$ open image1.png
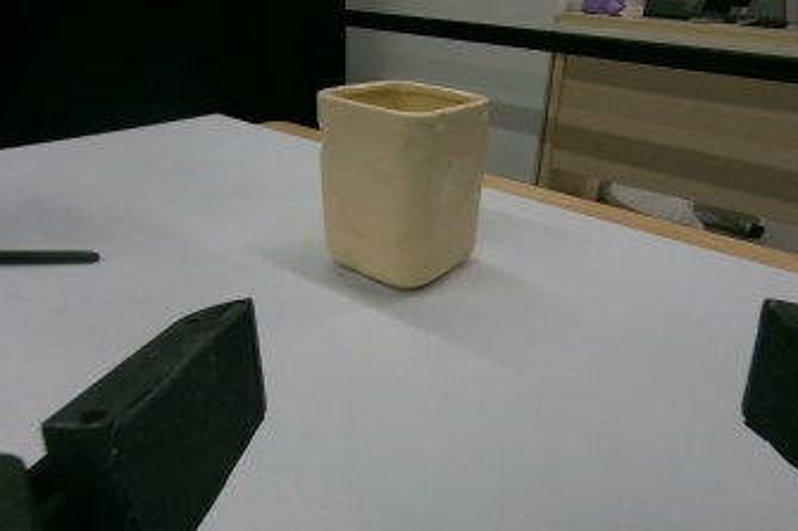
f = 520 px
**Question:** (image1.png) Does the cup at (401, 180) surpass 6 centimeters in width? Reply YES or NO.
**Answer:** YES

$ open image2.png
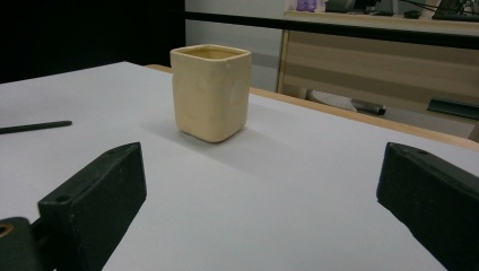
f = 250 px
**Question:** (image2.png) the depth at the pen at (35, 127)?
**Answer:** Around 33.3 centimeters

